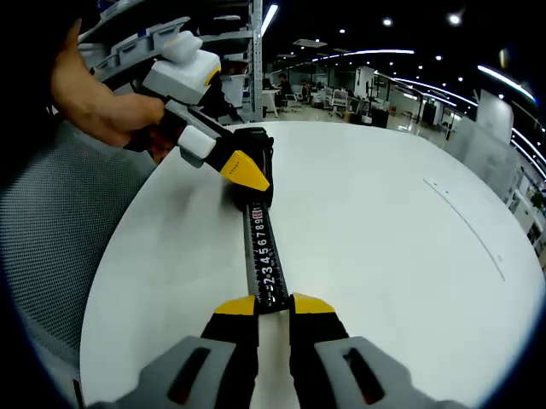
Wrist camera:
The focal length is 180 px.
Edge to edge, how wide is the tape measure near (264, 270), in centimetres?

I'd estimate 2.8 cm.

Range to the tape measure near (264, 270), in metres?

The camera is 0.141 m from the tape measure near (264, 270).

